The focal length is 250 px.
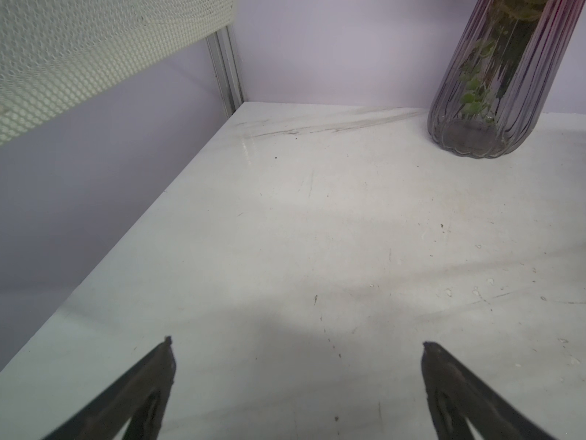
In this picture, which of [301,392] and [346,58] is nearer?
[301,392]

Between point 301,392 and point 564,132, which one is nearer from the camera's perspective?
point 301,392

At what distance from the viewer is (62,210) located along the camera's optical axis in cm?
21.7

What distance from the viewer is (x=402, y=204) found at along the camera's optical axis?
238mm

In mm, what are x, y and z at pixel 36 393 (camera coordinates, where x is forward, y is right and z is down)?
(171, -170, 108)

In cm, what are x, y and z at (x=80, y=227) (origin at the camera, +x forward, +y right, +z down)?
(22.8, -19.0, 0.6)

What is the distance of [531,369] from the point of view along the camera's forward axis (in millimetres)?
140

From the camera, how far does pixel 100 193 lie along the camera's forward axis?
24.2 cm

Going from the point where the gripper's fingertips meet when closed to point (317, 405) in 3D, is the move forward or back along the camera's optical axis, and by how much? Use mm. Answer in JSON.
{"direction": "forward", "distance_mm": 49}

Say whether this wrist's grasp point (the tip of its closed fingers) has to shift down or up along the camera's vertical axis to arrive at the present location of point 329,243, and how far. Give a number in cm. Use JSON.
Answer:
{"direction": "up", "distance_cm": 3.0}

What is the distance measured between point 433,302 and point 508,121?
0.651ft

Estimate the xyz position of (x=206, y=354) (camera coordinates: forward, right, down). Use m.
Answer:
(0.172, -0.058, 0.086)

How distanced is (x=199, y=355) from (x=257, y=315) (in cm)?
4.5

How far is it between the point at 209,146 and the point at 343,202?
22.1 cm

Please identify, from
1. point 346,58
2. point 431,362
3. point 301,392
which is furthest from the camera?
point 346,58

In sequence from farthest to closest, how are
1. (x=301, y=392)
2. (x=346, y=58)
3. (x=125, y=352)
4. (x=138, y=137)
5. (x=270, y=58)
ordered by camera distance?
1. (x=270, y=58)
2. (x=346, y=58)
3. (x=138, y=137)
4. (x=125, y=352)
5. (x=301, y=392)

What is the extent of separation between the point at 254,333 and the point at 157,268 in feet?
0.368

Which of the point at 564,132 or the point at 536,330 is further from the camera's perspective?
the point at 564,132

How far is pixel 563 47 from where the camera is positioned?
0.203 m

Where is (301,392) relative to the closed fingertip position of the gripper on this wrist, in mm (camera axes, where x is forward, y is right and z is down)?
(54, 2, 48)

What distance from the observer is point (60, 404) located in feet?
0.540

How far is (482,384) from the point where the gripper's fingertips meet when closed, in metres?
0.058

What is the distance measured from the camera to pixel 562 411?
126 millimetres

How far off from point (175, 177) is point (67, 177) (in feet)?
0.362

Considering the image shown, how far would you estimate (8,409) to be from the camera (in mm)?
167

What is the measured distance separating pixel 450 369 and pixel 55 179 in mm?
293

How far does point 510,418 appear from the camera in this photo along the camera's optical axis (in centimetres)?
6.1
